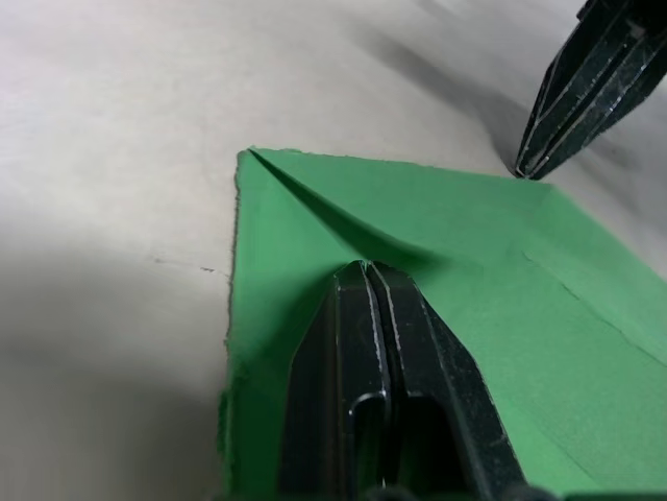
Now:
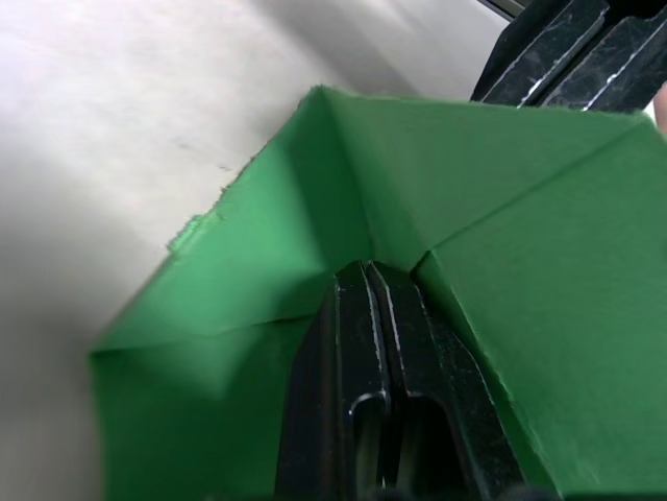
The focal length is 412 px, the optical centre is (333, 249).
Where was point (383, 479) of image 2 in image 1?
on the gripper
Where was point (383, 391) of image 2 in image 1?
on the gripper
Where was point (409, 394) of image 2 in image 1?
on the gripper
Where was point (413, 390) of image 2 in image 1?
on the gripper
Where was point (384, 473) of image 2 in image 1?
on the gripper
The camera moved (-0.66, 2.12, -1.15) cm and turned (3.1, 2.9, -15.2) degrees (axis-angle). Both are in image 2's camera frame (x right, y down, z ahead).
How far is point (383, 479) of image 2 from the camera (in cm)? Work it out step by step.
Same point in image 1: it moves with the camera, so can't triangulate
Depth by eye ≈ 6.2 cm
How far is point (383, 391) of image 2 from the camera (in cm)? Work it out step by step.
Same point in image 1: it moves with the camera, so can't triangulate
Depth by eye ≈ 5.8 cm
